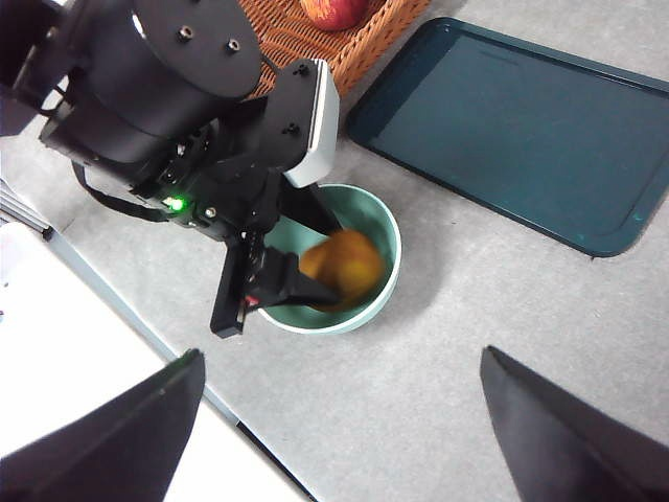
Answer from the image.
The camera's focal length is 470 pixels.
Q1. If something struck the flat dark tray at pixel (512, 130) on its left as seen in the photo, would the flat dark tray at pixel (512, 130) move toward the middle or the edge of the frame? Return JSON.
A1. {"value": "the edge"}

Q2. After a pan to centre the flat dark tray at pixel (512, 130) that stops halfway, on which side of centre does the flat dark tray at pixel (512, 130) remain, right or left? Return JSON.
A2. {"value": "right"}

